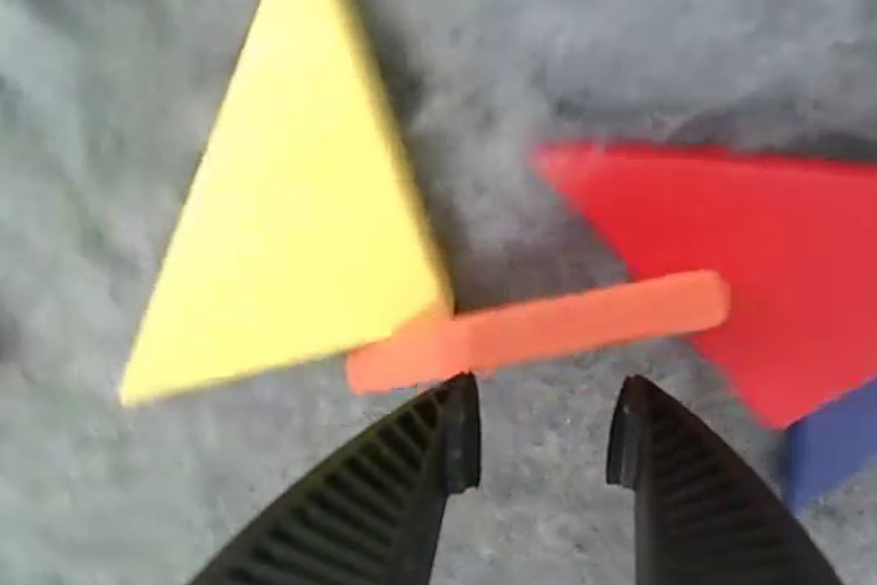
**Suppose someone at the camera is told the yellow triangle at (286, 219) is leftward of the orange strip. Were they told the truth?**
yes

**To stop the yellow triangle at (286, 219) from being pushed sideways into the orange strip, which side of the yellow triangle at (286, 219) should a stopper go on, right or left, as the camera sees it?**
right

